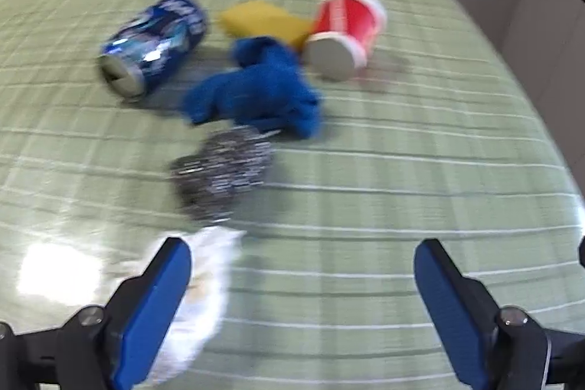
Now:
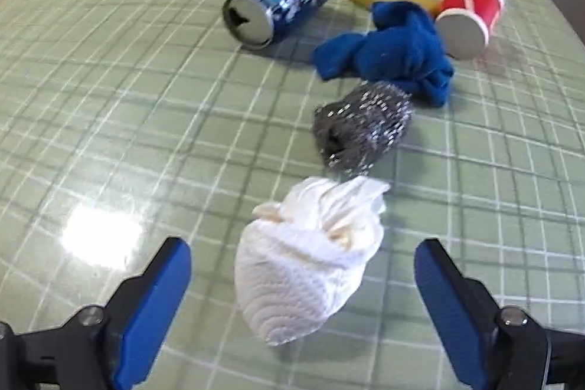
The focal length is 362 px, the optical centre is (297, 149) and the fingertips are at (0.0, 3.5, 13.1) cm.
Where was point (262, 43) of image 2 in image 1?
[138, 95]
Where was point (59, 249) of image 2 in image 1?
out of view
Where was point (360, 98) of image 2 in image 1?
[210, 148]
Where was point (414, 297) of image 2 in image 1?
[278, 333]
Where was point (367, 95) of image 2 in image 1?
[214, 144]
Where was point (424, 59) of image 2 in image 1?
[279, 95]
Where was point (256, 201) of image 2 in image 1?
[130, 255]
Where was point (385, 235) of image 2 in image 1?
[246, 277]
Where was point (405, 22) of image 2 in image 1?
[260, 60]
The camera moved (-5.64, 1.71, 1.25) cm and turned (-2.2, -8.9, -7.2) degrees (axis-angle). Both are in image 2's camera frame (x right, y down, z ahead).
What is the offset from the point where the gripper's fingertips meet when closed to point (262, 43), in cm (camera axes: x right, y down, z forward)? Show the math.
Match in image 1: (138, 95)
Lens distortion: too large to triangulate
Depth by eye: about 29.6 cm
Right of the camera: about -2.9 cm
Down from the camera: about -9.0 cm
Offset = (right, down, depth) - fingertips = (-2.9, -9.0, 29.6) - (0.0, 3.5, 13.1) = (-2.9, -12.5, 16.5) cm
Between the fingers? no
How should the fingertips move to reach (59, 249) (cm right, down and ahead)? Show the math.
Match in image 1: out of view, so can't triangulate
Depth by eye: about 18.1 cm
Right of the camera: about -14.5 cm
Down from the camera: about 6.2 cm
Offset = (right, down, depth) - fingertips = (-14.5, 6.2, 18.1) - (0.0, 3.5, 13.1) = (-14.5, 2.7, 5.0) cm
Between the fingers? no
